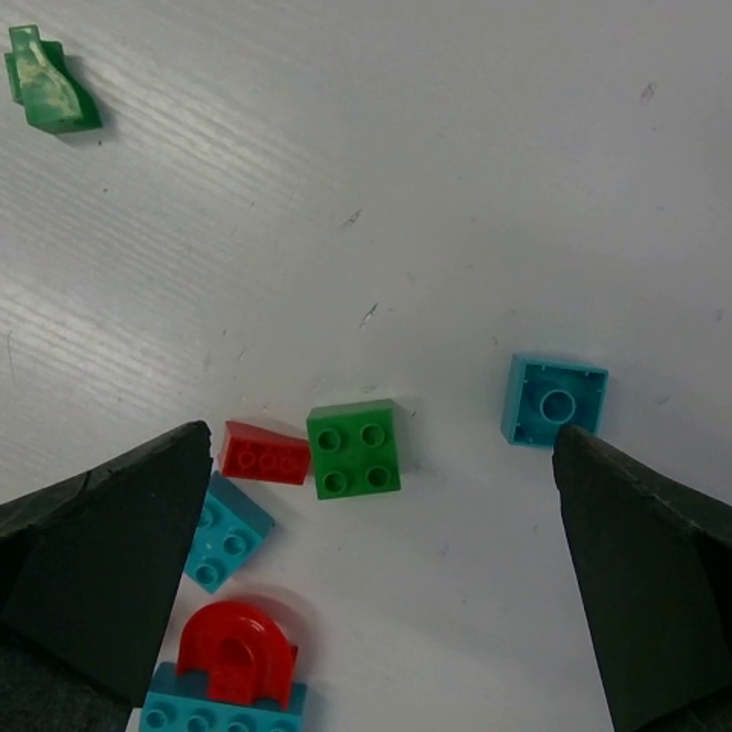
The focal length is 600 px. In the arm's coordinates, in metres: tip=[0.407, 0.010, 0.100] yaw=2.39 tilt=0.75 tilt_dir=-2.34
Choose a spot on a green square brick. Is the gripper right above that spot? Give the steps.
Green square brick: at (353, 435)
Going straight down, the gripper lands at: (385, 381)
Error right in the image ≈ -0.012 m
Error up in the image ≈ -0.018 m
Image right, in the arm's axes = (cos(yaw), sin(yaw)) = (cos(2.39), sin(2.39)) = (-0.731, 0.683)
Image up, in the arm's axes = (-sin(yaw), cos(yaw)) = (-0.683, -0.731)
Move = error right × image right + error up × image up = -0.012 × (-0.731, 0.683) + (-0.018) × (-0.683, -0.731) = (0.021, 0.005) m
Goal = tip + move = (0.407, 0.010) + (0.021, 0.005) = (0.428, 0.015) m
Length of the move = √(0.021² + 0.005²) = 0.022 m
Lined up (within 0.02 m)? 0.022 ≥ 0.02, so no
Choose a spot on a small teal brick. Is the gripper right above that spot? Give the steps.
Small teal brick: at (234, 526)
Going straight down, the gripper lands at: (385, 381)
Error right in the image ≈ -0.058 m
Error up in the image ≈ -0.053 m
Image right, in the arm's axes = (cos(yaw), sin(yaw)) = (cos(2.39), sin(2.39)) = (-0.731, 0.683)
Image up, in the arm's axes = (-sin(yaw), cos(yaw)) = (-0.683, -0.731)
Move = error right × image right + error up × image up = -0.058 × (-0.731, 0.683) + (-0.053) × (-0.683, -0.731) = (0.079, -0.001) m
Goal = tip + move = (0.407, 0.010) + (0.079, -0.001) = (0.486, 0.009) m
Length of the move = √(0.079² + (-0.001)²) = 0.079 m
Lined up (within 0.02 m)? 0.079 ≥ 0.02, so no
